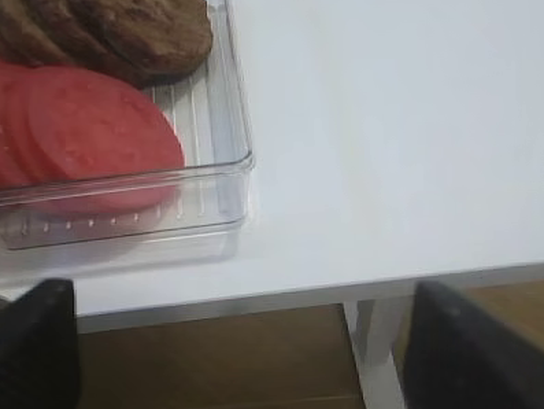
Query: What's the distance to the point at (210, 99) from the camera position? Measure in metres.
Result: 0.381m
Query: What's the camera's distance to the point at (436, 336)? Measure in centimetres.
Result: 11.5cm
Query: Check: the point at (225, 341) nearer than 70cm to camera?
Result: nope
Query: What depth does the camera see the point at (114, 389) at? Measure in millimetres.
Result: 1136mm
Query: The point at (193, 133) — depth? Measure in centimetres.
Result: 36.5cm
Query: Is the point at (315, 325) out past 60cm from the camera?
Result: yep
